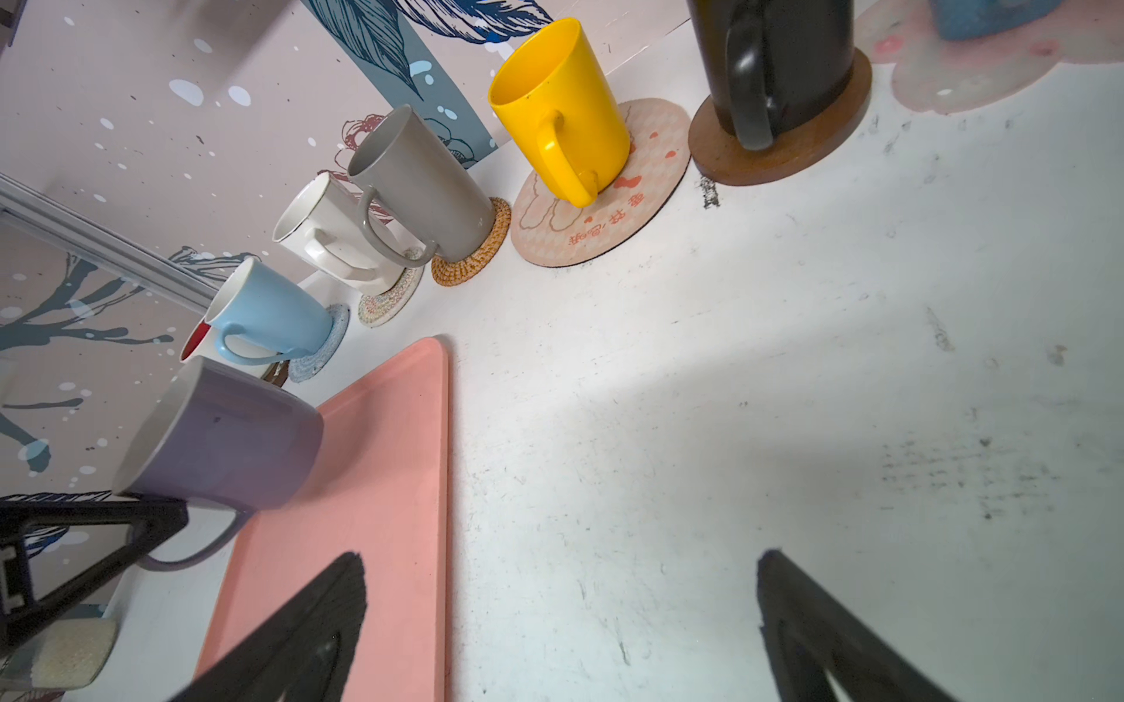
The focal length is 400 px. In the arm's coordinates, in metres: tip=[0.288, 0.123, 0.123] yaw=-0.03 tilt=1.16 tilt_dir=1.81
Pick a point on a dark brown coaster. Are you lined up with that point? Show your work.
Dark brown coaster: at (727, 164)
Where the gripper would land, going straight down: (689, 604)
Offset right in the image ≈ 0.077 m
Offset up in the image ≈ 0.230 m
Image right, in the arm's axes = (cos(yaw), sin(yaw)) = (cos(-0.03), sin(-0.03)) = (1.000, -0.030)
Image up, in the arm's axes = (-sin(yaw), cos(yaw)) = (0.030, 1.000)
Move = offset right · image right + offset up · image up = 0.077 · (1.000, -0.030) + 0.230 · (0.030, 1.000) = (0.084, 0.228) m
New position = tip + move = (0.288, 0.123) + (0.084, 0.228) = (0.372, 0.351) m
Distance to move = √(0.084² + 0.228²) = 0.243 m
Lined up (within 0.02 m)? 0.243 ≥ 0.02, so no
